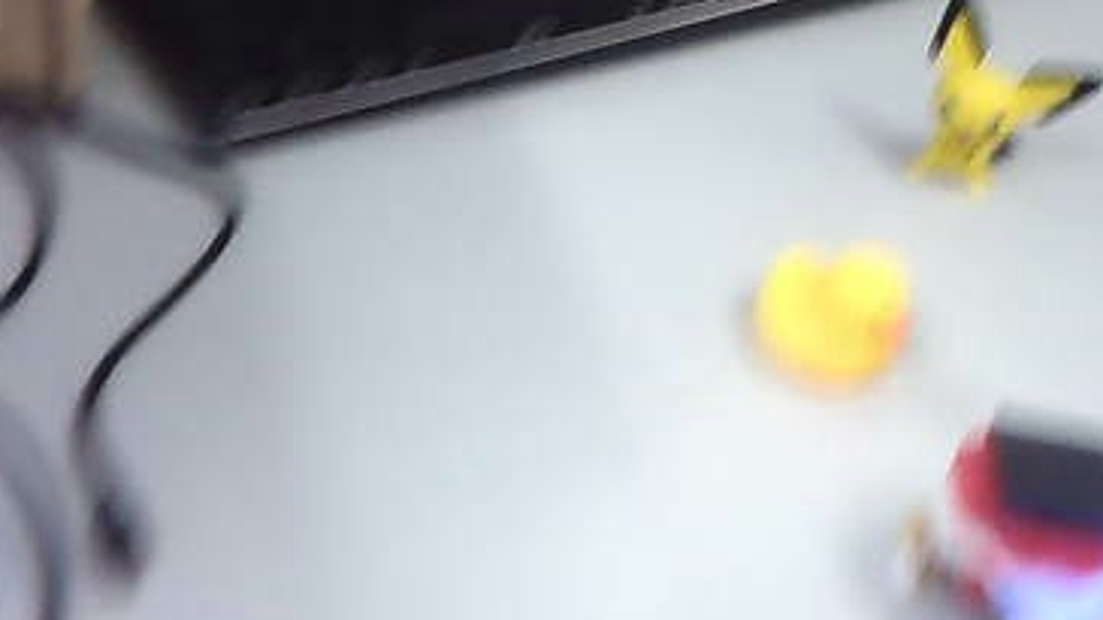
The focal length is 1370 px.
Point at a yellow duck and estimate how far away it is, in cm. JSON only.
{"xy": [835, 316], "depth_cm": 43.7}
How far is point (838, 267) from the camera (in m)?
0.443
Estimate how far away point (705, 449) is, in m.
0.418
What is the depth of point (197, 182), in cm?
47.8
